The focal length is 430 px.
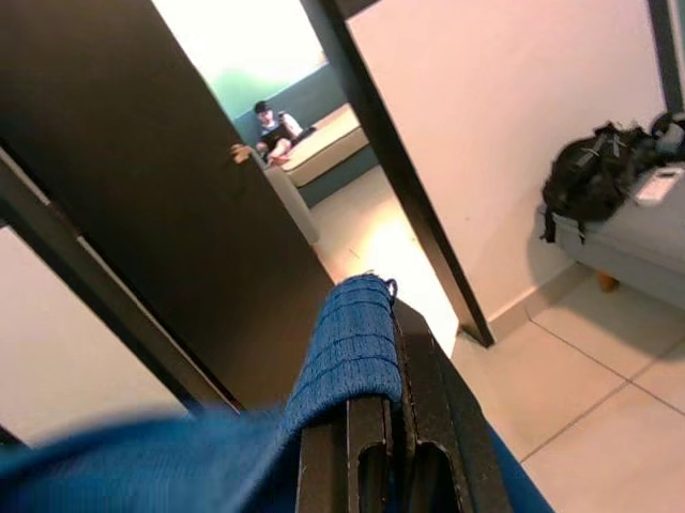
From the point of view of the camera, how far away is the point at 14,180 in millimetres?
867

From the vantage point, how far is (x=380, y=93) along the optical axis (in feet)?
3.22

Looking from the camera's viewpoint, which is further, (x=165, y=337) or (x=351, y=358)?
(x=165, y=337)

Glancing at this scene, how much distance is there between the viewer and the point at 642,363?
38.02 inches

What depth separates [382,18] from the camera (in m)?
0.94

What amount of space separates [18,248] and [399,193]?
2.868 ft

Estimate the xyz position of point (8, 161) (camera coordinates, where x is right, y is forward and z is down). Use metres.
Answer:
(-0.721, 0.923, -0.187)

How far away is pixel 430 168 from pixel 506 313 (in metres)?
0.48

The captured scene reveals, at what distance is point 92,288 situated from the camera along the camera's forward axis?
90.8 cm

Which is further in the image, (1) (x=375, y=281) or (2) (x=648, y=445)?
(2) (x=648, y=445)

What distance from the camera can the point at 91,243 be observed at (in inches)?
39.97

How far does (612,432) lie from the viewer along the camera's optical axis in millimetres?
900

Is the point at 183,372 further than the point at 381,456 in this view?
Yes

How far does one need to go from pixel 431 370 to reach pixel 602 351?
117.6 centimetres

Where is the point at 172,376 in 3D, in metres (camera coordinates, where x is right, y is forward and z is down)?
(-0.403, 1.021, 0.308)

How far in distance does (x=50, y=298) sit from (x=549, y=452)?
3.659 feet

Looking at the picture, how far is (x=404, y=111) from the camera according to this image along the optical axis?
100.3 centimetres

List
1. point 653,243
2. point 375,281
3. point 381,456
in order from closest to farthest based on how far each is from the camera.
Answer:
point 381,456, point 375,281, point 653,243

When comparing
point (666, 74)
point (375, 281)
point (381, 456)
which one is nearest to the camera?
point (381, 456)

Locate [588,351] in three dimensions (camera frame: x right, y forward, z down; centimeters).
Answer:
(62.0, 106.5, 25.8)

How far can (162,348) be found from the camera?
1028 mm

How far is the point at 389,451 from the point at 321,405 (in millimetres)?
12

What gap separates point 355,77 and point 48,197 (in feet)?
2.49
